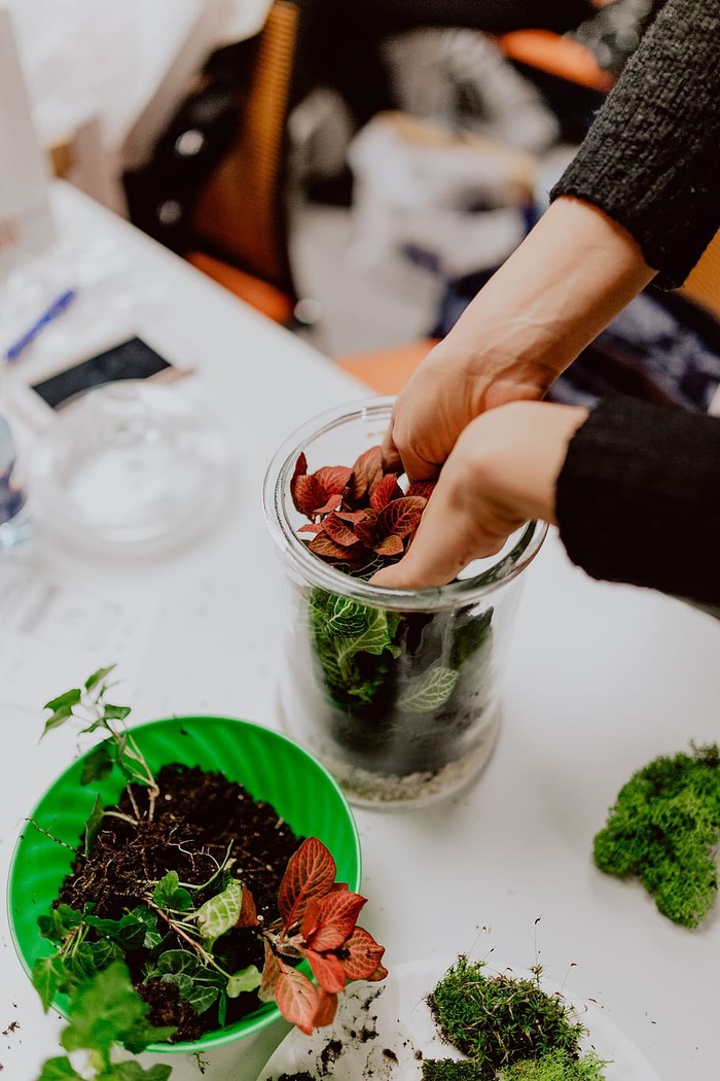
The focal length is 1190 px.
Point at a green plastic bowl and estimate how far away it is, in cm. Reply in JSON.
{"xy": [209, 753], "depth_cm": 74.3}
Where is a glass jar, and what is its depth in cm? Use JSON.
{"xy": [387, 644], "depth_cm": 68.5}
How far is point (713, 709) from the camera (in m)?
0.827
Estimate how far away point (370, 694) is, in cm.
72.3
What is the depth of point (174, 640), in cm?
85.6
